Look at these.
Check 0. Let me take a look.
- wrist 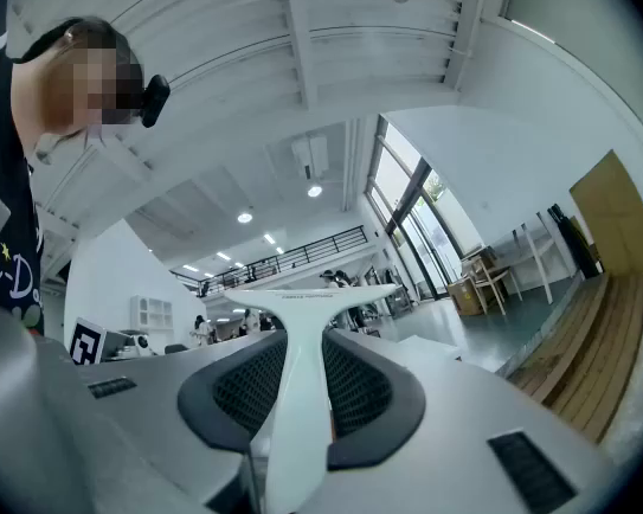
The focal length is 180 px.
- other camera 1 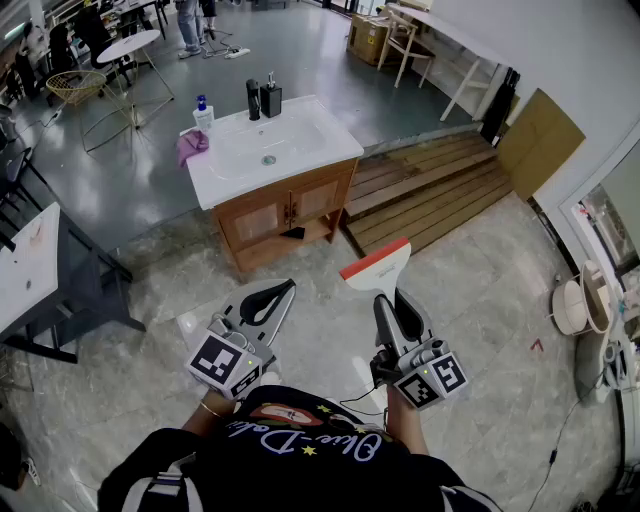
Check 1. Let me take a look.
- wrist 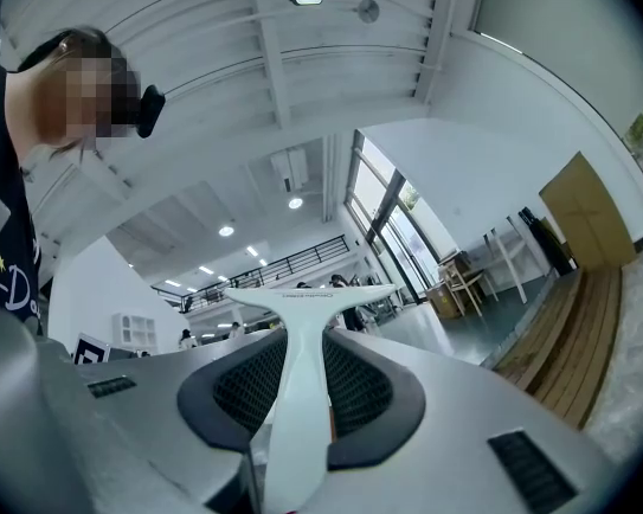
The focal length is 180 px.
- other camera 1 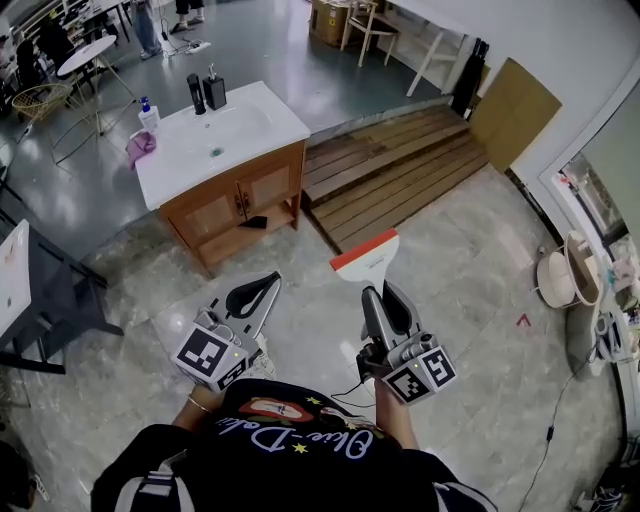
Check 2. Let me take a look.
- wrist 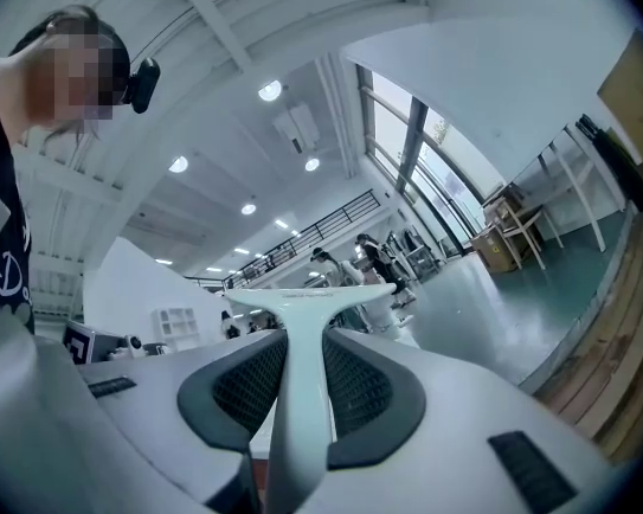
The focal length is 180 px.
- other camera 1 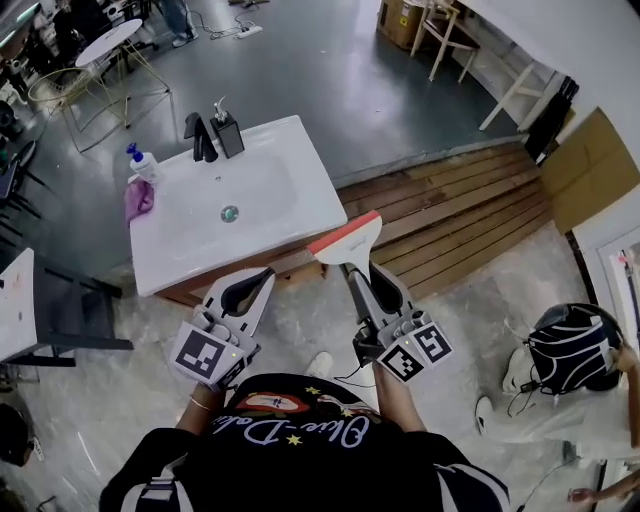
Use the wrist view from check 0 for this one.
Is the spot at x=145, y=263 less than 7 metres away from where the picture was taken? Yes.
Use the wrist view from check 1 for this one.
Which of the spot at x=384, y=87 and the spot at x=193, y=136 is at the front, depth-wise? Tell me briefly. The spot at x=193, y=136, I think.
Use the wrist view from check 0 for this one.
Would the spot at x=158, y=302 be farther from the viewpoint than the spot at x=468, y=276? Yes.
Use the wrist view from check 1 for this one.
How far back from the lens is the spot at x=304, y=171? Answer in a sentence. I'd say 5.25 metres.
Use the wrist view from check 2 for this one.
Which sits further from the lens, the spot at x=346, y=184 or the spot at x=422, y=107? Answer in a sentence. The more distant is the spot at x=346, y=184.
